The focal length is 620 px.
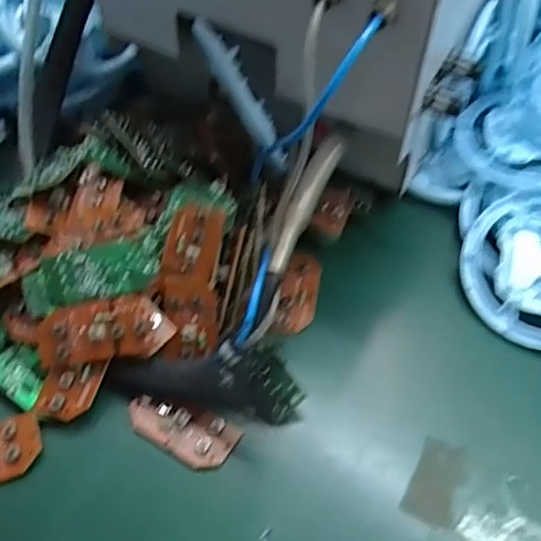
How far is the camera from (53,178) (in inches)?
15.24

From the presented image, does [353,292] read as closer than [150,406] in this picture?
No

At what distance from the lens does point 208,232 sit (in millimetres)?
358

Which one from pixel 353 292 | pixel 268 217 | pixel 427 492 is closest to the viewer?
pixel 427 492

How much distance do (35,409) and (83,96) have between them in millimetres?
225

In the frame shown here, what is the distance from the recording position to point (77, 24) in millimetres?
418

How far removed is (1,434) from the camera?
329 millimetres

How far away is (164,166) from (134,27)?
0.311 ft

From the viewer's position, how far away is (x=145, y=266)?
0.351 meters

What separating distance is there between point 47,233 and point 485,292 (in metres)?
0.271

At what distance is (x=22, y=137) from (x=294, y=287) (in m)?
0.203

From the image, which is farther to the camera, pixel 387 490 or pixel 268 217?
pixel 268 217

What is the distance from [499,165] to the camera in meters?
0.421

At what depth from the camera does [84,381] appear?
0.340 metres

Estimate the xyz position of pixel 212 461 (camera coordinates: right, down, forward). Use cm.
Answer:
(-3.0, 9.9, 32.9)

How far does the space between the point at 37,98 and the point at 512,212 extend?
32.5 cm

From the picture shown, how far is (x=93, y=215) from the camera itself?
36.1 cm

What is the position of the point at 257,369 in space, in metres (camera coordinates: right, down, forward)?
(-0.007, 0.055, 0.351)

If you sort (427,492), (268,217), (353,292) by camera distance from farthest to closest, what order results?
(353,292) → (268,217) → (427,492)

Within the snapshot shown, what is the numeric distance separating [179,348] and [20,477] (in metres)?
0.101

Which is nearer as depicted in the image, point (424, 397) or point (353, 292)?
point (424, 397)

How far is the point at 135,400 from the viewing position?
0.346 metres

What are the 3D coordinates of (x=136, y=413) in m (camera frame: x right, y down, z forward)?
(-0.072, 0.077, 0.343)
